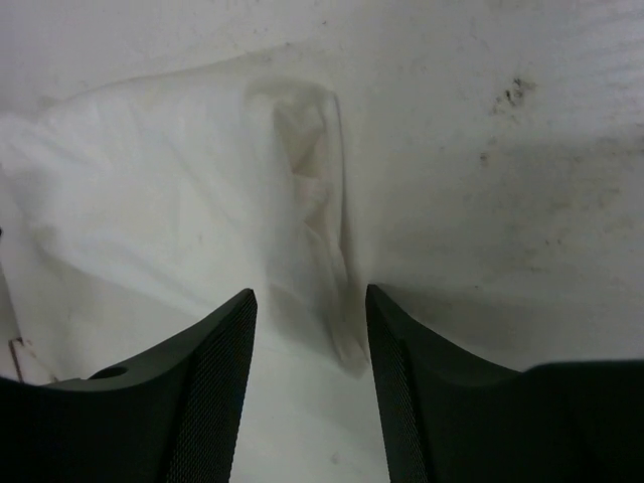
Question: What's the depth of the spot at pixel 61,428 in this frame?
A) 1.8 in
B) 3.7 in
Answer: A

Question: What's farther from the viewpoint: the spot at pixel 27,379 or the spot at pixel 174,166?
A) the spot at pixel 174,166
B) the spot at pixel 27,379
Answer: B

Question: how far away is the spot at pixel 245,83 from the camera in this shot
A) 13.5 in
B) 1.4 in
C) 2.9 in
D) 6.3 in
Answer: D

Question: what is distance of the spot at pixel 174,358 to the camera
A) 3.3 in
B) 1.5 in
Answer: A

Question: Calculate the distance from the spot at pixel 48,48 to the spot at pixel 174,358.
A) 1.4 in
B) 6.1 in
C) 12.8 in
D) 2.9 in
Answer: C

Question: What depth would a depth sensor at the camera report for the spot at pixel 48,48?
A) 1.7 in
B) 3.3 in
C) 11.7 in
D) 6.2 in
Answer: C

Question: distance from the spot at pixel 61,428 to the spot at pixel 27,379?
A) 62.0 in
B) 30.5 in
Answer: B

